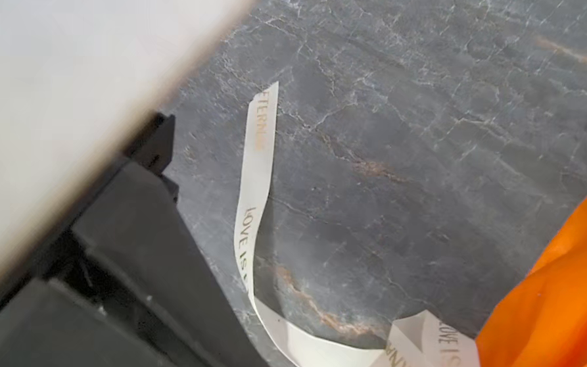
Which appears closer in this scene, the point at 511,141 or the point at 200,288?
the point at 200,288

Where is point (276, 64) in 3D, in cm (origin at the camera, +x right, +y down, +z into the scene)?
(-1.6, -10.2, 41.3)

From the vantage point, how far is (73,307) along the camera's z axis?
8.4 centimetres

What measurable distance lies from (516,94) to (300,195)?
0.177m

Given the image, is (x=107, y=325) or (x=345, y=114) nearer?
(x=107, y=325)

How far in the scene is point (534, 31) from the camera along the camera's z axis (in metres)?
0.365

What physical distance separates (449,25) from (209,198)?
247 mm

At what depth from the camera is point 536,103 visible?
1.083ft

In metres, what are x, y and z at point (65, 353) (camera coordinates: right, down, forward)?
(-0.043, 0.030, 0.082)

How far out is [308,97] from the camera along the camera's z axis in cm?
38.4

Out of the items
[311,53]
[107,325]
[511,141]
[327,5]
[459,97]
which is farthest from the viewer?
[327,5]

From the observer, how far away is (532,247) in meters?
0.277

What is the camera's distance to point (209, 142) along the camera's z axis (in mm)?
382

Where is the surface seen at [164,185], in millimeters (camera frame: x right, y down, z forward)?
(-31, 1, 104)

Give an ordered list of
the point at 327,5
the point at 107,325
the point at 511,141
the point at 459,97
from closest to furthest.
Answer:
the point at 107,325 → the point at 511,141 → the point at 459,97 → the point at 327,5

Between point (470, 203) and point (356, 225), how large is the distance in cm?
7.8

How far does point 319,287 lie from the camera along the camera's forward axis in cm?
29.4

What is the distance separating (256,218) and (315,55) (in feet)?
0.521

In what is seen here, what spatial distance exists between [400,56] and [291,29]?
0.112 metres

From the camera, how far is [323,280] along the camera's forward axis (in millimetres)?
296

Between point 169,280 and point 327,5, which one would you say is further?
point 327,5

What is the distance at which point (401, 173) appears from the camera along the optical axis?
0.325m
